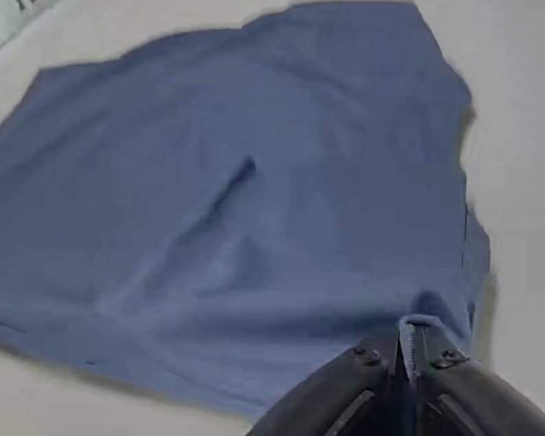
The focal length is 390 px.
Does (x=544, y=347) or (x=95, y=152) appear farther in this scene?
(x=95, y=152)

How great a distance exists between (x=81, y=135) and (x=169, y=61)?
14.3 centimetres

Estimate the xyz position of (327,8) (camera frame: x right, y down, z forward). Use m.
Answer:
(0.056, -0.264, 0.445)

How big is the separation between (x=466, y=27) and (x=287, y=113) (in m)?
0.259

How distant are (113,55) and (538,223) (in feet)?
2.083

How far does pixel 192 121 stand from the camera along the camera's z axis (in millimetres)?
377

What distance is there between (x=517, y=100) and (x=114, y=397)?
417 mm

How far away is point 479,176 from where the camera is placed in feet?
0.852

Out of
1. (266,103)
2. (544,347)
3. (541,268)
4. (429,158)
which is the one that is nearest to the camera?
(544,347)

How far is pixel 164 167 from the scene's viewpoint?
1.131ft

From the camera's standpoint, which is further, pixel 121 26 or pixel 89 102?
pixel 121 26

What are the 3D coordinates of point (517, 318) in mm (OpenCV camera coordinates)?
(140, 65, 195)

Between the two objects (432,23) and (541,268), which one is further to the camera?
(432,23)

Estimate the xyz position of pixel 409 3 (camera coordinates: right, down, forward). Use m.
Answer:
(0.166, -0.285, 0.438)

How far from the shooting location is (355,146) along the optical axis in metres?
0.295

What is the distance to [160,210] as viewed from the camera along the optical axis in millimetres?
312

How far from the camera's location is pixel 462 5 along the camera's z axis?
0.425 metres

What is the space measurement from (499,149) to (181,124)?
11.73 inches

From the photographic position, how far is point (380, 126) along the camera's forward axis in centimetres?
30.4

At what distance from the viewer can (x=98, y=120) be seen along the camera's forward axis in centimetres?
43.5

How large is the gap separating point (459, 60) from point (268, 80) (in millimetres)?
204

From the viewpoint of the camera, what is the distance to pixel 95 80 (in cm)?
50.7

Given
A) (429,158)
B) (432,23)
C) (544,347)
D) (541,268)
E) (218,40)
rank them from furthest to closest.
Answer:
(218,40) → (432,23) → (429,158) → (541,268) → (544,347)
